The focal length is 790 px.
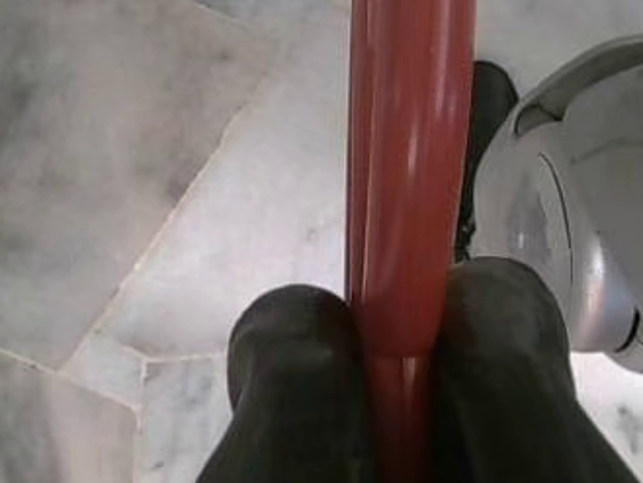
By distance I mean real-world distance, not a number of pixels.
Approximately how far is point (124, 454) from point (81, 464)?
0.041 m

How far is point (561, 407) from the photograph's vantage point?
6.8 centimetres

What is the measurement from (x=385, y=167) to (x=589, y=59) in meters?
0.237

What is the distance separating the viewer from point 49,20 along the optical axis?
24.46 inches

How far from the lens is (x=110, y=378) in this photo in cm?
66.7

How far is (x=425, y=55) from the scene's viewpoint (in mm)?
72

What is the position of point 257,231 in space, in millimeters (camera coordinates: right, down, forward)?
(-51, -7, 624)

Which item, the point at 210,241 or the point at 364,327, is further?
the point at 210,241

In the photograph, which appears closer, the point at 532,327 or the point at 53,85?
the point at 532,327

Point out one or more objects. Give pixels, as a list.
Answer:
- red hanger [417,45]

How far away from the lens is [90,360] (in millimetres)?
666

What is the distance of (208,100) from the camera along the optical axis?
2.032 ft

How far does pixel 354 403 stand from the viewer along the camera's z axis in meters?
0.071

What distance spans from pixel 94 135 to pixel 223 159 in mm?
107

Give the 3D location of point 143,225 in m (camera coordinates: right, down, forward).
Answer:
(-0.145, -0.012, 0.643)

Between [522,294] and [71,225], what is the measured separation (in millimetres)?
609

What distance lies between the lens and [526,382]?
70 mm
